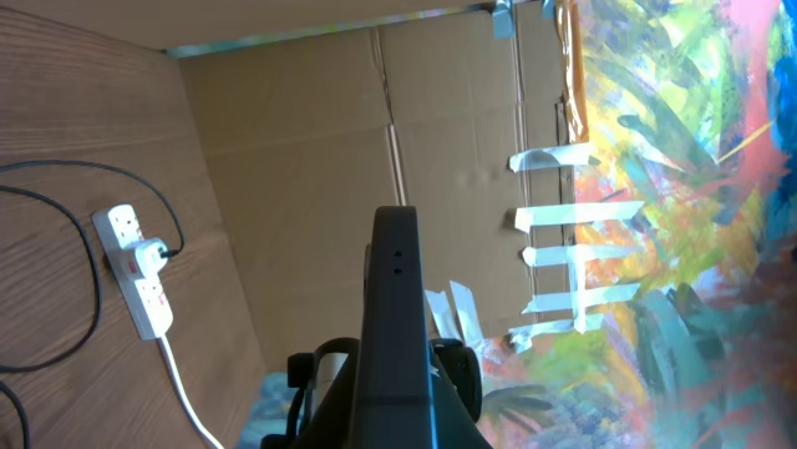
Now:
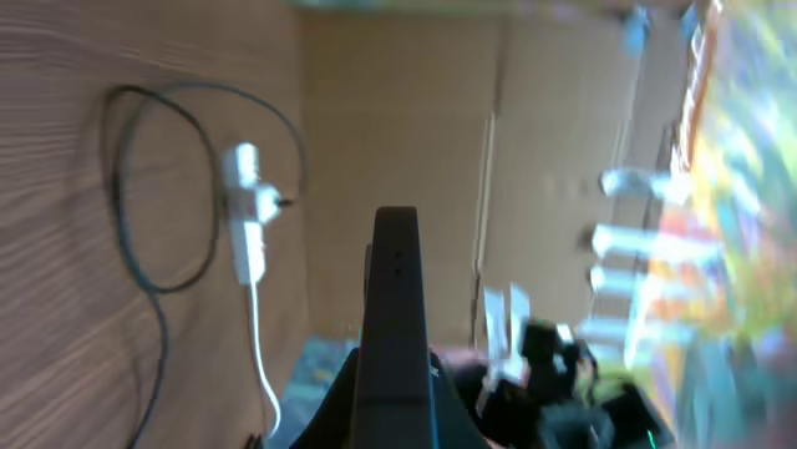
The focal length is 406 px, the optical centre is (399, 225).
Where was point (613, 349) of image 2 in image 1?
[563, 321]
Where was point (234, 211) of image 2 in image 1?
[119, 272]
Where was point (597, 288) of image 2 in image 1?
[531, 263]
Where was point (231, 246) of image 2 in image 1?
[126, 306]
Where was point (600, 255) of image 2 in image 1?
[527, 231]
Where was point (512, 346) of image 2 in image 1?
[465, 337]
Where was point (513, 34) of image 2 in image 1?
[388, 43]
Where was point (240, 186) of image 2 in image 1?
[119, 247]
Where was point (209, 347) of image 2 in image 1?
[113, 411]
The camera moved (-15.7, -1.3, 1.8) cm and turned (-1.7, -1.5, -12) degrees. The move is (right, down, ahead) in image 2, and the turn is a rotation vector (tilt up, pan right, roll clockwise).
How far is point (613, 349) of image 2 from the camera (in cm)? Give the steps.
Match in image 1: (563, 321)
Lens distortion: small
Corrected for the turn = (563, 321) rotated by (1.7, 1.5, 12) degrees = (552, 342)
Disparity in x = 552 − 613 = -61 px
Pixels from centre = 552 − 399 = 153 px
Depth = (focal length × move right − pixels from centre × move ahead) ÷ disparity = (406 × (-15.7) − 153 × 1.8) ÷ (-61) = (-6374.2 − 275.4) ÷ (-61) = -6649.6 ÷ (-61) = 109.0 cm
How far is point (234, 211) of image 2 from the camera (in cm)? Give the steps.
Match in image 1: (119, 272)
Lens distortion: small
Corrected for the turn = (119, 272) rotated by (1.7, 1.5, 12) degrees = (132, 202)
Disparity in x = 132 − 234 = -102 px
Pixels from centre = 132 − 399 = -267 px
Depth = (focal length × move right − pixels from centre × move ahead) ÷ disparity = (406 × (-15.7) − (-267) × 1.8) ÷ (-102) = (-6374.2 − (-480.6)) ÷ (-102) = -5893.6 ÷ (-102) = 57.8 cm
